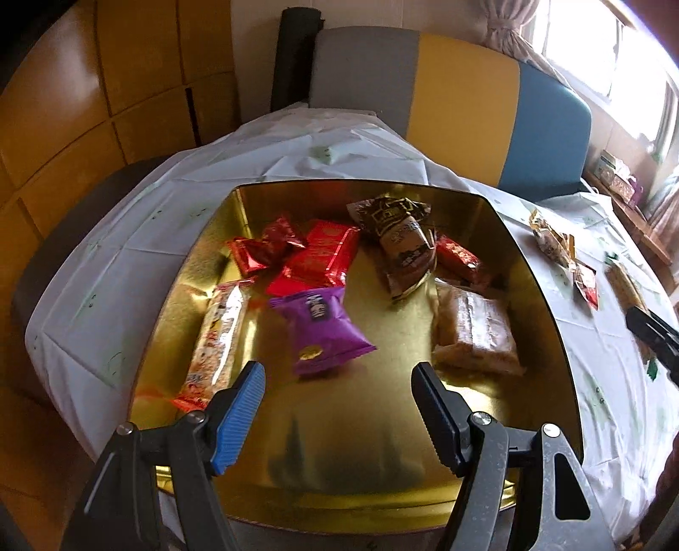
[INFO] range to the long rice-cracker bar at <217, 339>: 0.16 meters
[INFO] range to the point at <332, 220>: 0.28 meters
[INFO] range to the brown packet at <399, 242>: 0.22 meters
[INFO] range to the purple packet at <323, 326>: 0.17 meters
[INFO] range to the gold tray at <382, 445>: 0.15 meters
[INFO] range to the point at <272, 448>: 0.15 meters
